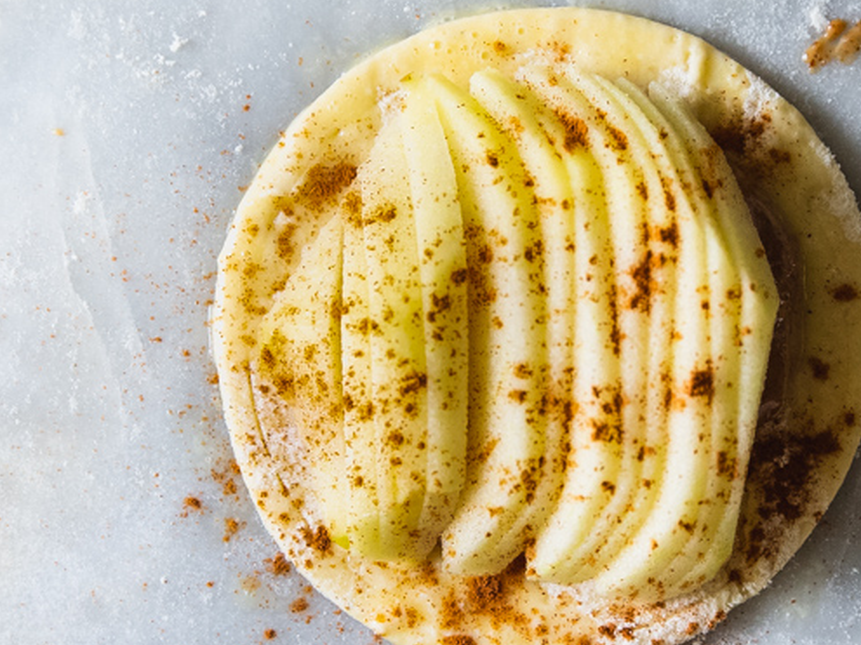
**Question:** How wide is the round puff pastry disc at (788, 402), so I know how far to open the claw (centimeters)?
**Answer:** 9.2

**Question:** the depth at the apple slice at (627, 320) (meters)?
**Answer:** 0.298

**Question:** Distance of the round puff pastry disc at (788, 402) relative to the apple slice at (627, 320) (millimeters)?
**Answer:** 32

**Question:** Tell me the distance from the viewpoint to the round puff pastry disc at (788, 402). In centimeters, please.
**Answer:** 31.7

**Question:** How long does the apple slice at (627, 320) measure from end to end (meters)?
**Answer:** 0.067

